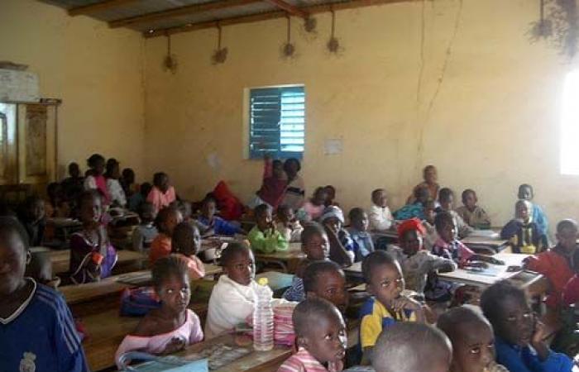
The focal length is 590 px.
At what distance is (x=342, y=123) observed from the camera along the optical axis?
820cm

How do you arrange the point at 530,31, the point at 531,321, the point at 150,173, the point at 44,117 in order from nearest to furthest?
the point at 531,321 < the point at 530,31 < the point at 44,117 < the point at 150,173

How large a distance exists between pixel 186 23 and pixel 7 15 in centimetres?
265

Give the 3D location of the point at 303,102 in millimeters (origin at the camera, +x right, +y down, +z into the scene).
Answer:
(199, -1212, 8562)

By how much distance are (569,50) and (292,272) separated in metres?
4.20

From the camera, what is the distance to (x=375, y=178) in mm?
7969

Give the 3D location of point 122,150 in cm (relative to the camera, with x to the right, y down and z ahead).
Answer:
(-276, -58, 973)

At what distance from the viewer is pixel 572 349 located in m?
3.45

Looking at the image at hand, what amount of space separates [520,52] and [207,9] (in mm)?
4169

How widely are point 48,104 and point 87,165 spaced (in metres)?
1.15

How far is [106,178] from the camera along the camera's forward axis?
8227 mm

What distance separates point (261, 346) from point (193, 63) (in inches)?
304

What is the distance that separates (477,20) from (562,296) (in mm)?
4253

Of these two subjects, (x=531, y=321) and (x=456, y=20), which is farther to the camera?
(x=456, y=20)

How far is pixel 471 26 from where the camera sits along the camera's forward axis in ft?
23.8

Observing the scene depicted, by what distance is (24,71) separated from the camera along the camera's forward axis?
793cm

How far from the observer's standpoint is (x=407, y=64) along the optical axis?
769 cm

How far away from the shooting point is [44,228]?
20.4 feet

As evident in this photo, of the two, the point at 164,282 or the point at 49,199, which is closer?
the point at 164,282

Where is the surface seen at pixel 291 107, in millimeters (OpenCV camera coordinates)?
(31, -1170, 8703)

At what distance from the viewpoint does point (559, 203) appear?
679 cm

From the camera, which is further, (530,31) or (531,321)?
(530,31)

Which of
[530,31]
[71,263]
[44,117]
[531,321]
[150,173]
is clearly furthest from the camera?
[150,173]
